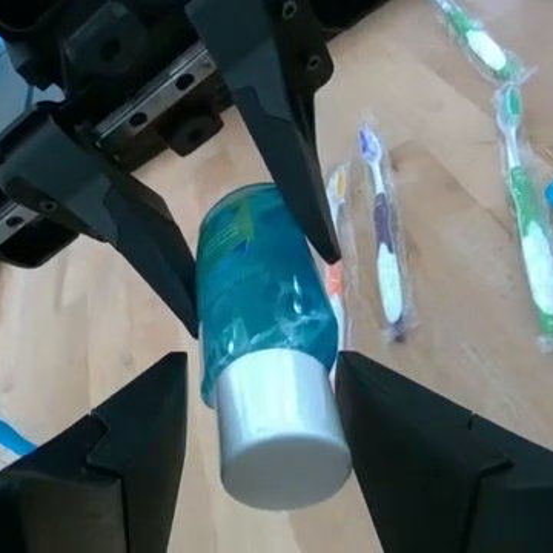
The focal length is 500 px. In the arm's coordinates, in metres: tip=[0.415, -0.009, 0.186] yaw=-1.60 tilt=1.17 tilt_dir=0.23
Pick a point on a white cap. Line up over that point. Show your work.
White cap: pixel (286, 463)
Where the gripper would land: (258, 368)
Offset right in the image ~ 0.007 m
Offset up in the image ~ -0.025 m
Image right, in the arm's axes = (cos(yaw), sin(yaw)) = (cos(-1.60), sin(-1.60)) = (-0.029, -1.000)
Image up, in the arm's axes = (-sin(yaw), cos(yaw)) = (1.000, -0.029)
Move = offset right * image right + offset up * image up = 0.007 * (-0.029, -1.000) + (-0.025) * (1.000, -0.029) = (-0.025, -0.006) m
Goal = tip + move = (0.415, -0.009) + (-0.025, -0.006) = (0.390, -0.015) m
Distance to move = sqrt((-0.025)**2 + (-0.006)**2) = 0.026 m
Already lined up (within 0.02 m)? 0.026 >= 0.02, so no
